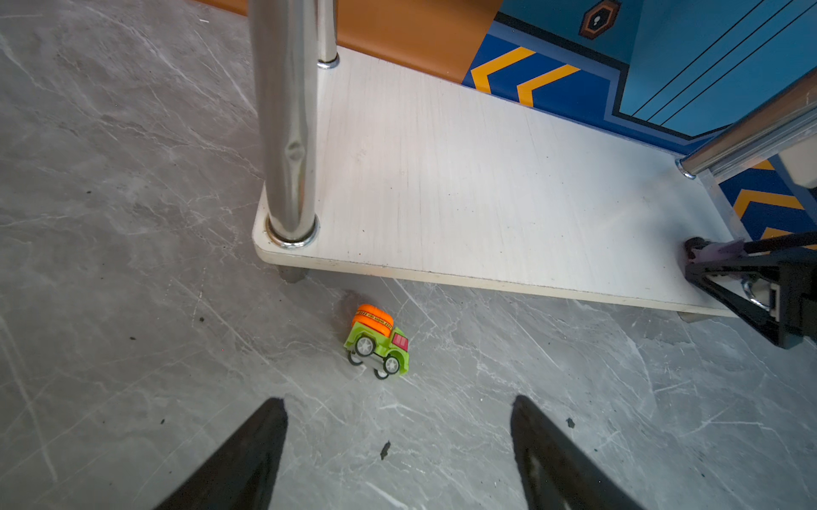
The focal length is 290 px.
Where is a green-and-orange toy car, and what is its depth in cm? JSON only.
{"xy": [375, 344], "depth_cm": 20.0}
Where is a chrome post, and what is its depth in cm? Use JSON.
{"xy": [282, 20], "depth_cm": 7.5}
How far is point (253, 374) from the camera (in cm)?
19.4
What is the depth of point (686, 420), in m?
0.288
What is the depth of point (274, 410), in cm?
8.7
